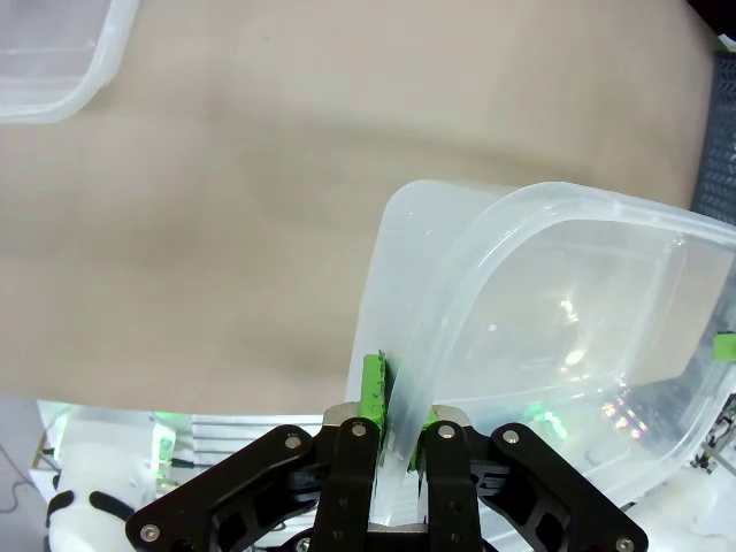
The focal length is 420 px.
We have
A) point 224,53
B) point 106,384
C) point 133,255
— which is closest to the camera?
point 224,53

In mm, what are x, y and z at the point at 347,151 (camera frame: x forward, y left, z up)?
(319, 16, 103)

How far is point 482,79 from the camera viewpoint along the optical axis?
0.325 metres

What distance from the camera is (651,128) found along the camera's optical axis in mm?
405

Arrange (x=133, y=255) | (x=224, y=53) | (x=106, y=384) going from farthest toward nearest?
1. (x=106, y=384)
2. (x=133, y=255)
3. (x=224, y=53)

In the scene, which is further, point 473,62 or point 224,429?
point 224,429

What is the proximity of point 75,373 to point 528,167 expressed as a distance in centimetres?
47.7

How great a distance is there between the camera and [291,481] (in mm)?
99

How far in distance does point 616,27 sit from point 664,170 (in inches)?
8.03

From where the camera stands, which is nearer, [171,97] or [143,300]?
[171,97]

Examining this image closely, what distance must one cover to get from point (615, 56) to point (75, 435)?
30.64 inches

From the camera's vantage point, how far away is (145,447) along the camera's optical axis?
454mm

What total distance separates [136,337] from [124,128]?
177 mm

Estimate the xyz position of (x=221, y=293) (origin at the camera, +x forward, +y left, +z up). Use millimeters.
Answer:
(334, 122, -10)

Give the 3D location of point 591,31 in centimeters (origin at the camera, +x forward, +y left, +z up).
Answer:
(33.2, -23.1, 25.8)

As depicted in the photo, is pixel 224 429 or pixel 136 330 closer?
pixel 136 330

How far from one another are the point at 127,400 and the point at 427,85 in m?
0.395

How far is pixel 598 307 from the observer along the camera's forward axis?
25.9 centimetres

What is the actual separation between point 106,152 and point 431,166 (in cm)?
26.5

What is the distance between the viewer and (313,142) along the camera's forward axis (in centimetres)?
30.8

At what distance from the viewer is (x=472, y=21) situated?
300 mm

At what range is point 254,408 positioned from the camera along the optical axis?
0.391 m

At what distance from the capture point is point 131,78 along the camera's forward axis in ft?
0.803
